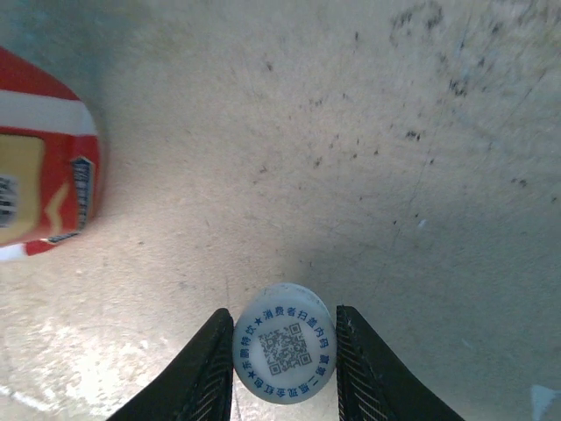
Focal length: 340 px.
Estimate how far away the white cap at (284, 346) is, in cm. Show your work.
Physical size ≈ 3.1 cm
Edge pixels: (284, 283), (284, 403)
Size in pixels = 403 − 283 = 120 px
Distance from the camera = focal length × physical size ÷ size in pixels = 340 × 3.1 ÷ 120 = 8.8 cm
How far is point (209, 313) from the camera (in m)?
0.128
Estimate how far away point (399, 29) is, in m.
0.134
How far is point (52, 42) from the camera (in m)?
0.136
